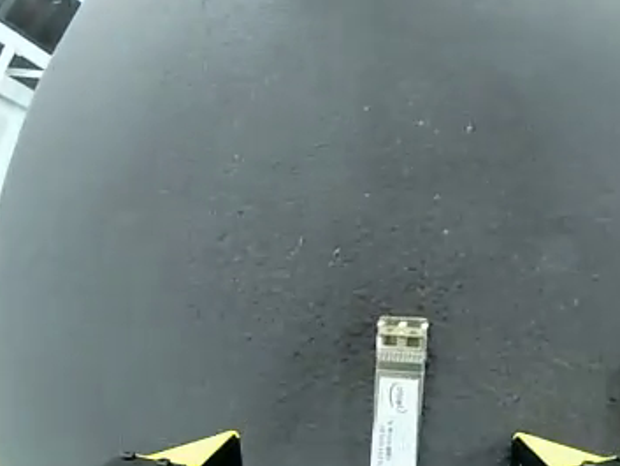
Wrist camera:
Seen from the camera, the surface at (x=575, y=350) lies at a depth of 85 millimetres.
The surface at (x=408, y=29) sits 132 millimetres from the camera.
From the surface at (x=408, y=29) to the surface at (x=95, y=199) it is 159 millimetres.
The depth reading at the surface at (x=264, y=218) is 127 millimetres.
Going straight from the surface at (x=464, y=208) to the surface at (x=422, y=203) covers 13 millimetres.
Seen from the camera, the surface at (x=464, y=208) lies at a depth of 107 millimetres.
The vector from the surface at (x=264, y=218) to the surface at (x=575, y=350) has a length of 110 millimetres.
